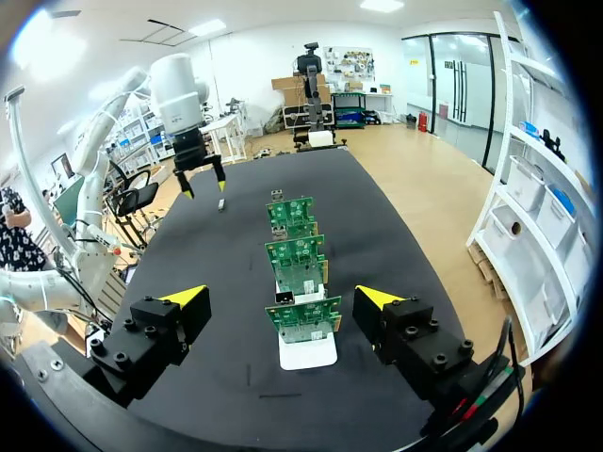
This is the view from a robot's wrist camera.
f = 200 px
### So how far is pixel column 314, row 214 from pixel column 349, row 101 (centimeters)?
Approx. 399.8 centimeters

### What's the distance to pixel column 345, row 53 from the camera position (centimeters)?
Approx. 287.0 centimeters

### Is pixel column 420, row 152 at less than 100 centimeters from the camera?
No

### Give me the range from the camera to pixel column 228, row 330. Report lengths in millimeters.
Approx. 278 millimeters

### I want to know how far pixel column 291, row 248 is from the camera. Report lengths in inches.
Approx. 8.6 inches

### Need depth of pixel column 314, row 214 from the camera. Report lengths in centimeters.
Approx. 47.7 centimeters

